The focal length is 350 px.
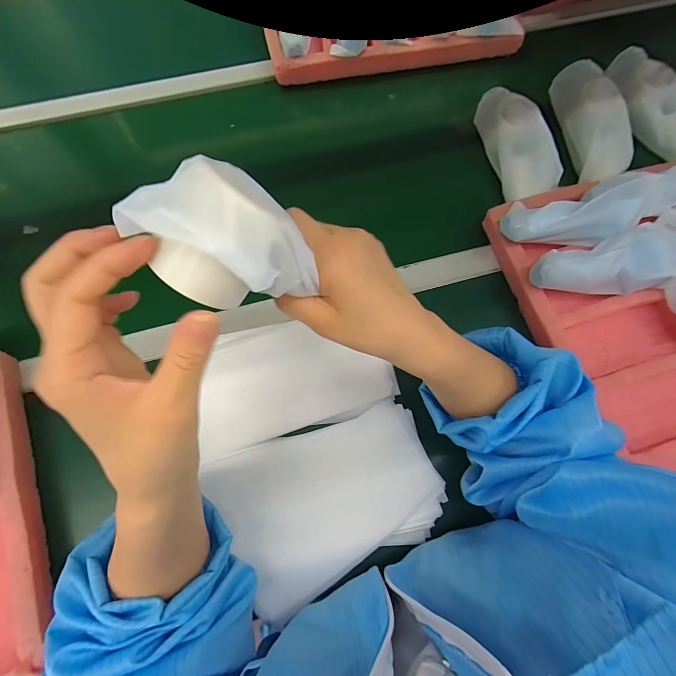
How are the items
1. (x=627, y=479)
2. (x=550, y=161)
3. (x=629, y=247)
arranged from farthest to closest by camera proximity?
(x=550, y=161), (x=629, y=247), (x=627, y=479)

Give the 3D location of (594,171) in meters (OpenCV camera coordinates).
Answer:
(0.375, -0.244, 0.508)

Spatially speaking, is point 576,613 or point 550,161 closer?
point 576,613

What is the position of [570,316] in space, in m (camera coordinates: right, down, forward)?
(0.284, -0.026, 0.424)

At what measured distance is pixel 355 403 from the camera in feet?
1.376

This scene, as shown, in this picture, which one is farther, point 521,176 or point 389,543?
point 521,176

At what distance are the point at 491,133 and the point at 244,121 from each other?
16.64 inches

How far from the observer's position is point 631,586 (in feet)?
0.557

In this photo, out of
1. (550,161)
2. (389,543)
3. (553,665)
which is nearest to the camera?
(553,665)

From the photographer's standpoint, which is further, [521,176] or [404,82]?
[404,82]

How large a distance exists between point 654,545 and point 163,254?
30.4 cm

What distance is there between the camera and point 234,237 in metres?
0.154

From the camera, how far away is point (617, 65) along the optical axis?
0.547 m

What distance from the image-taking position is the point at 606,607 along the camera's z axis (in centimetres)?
17.2

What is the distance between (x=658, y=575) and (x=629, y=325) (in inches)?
13.97

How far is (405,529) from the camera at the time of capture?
1.174ft

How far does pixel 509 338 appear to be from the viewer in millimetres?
314

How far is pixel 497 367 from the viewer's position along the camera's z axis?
0.958ft

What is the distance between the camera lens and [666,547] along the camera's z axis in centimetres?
19.3

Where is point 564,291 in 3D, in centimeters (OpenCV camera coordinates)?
(28.0, -5.7, 42.9)

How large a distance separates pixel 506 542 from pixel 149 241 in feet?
0.970

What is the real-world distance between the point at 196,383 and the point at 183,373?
1.1 centimetres

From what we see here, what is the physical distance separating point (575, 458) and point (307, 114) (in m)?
0.659
